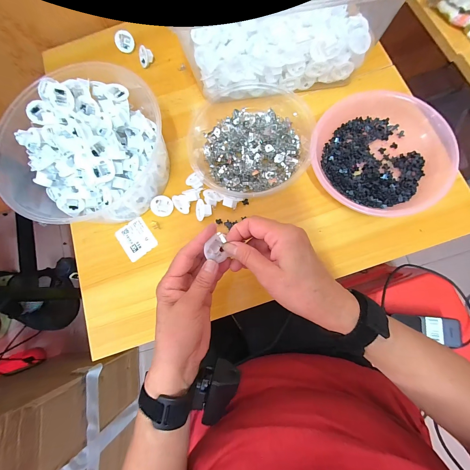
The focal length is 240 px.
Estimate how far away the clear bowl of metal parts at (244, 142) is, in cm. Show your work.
Edge pixels: (188, 139), (310, 139)
Physical size ≈ 19.3 cm
Size in the image = 310 - 188 = 122 px
Depth = focal length × physical size / size in the image = 240 × 19.3 / 122 = 38.0 cm
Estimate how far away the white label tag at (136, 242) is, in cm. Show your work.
Edge pixels: (125, 225), (145, 254)
Physical size ≈ 5.7 cm
Size in the image = √((145 - 125)² + (254 - 225)²) = 35 px
Depth = focal length × physical size / size in the image = 240 × 5.7 / 35 = 39.1 cm
